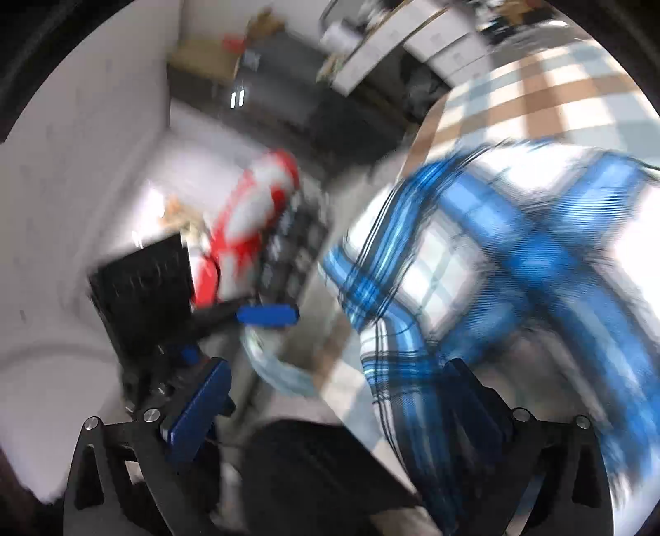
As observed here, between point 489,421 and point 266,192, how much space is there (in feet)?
1.28

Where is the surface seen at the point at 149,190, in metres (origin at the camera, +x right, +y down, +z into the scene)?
(-2.402, -1.214, 2.420)

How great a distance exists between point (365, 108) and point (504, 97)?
1.62 m

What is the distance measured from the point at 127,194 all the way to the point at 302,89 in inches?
101.16

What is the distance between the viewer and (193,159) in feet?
8.62

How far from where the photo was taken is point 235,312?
195 mm

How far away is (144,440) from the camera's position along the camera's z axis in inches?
1.86

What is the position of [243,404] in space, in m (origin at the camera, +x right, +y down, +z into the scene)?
(-0.639, 0.805, 1.521)

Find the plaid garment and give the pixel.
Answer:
(515,268)

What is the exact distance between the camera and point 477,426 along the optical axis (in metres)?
0.07

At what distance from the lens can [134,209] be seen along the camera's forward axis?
2.35m

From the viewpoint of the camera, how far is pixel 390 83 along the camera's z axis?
137.4 centimetres

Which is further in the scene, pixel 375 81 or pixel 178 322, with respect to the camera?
pixel 375 81

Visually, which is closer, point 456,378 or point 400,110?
point 456,378

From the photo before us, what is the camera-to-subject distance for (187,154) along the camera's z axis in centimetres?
257.4

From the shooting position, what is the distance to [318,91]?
1475mm

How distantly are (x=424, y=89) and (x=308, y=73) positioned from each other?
0.85 m
